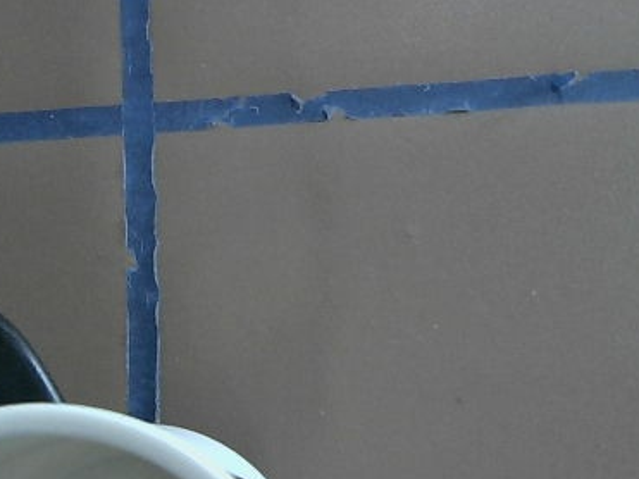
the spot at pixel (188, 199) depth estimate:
23.8 centimeters.
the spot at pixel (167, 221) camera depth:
23.7 centimeters.
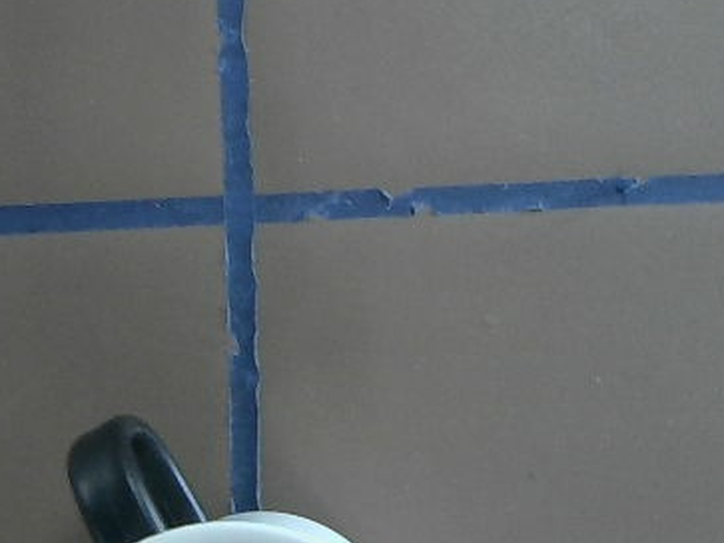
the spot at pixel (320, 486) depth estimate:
29.2 centimeters.
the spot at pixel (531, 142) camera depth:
31.0 centimeters.
